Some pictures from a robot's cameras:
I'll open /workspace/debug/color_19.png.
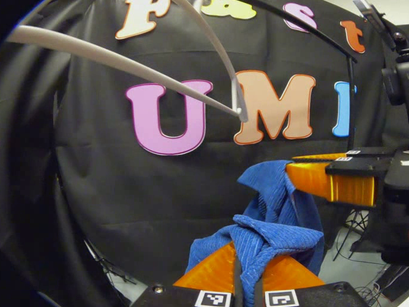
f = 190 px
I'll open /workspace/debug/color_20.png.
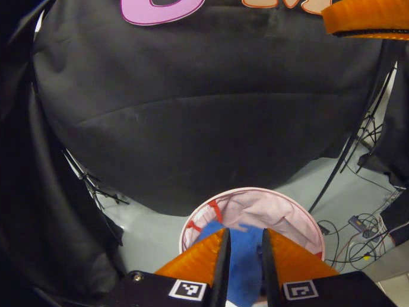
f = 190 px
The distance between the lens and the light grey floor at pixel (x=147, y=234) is 99.2 cm.
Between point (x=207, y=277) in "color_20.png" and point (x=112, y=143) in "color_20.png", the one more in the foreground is point (x=207, y=277) in "color_20.png".
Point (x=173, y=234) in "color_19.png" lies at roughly 69.0 cm from the camera.
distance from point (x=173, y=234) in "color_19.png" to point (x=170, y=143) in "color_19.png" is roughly 40.0 cm
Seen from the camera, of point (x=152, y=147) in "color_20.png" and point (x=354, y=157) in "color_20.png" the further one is point (x=354, y=157) in "color_20.png".
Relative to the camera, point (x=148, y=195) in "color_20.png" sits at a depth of 83.0 cm.
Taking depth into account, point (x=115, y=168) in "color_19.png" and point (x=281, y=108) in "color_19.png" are 63.5 cm apart.
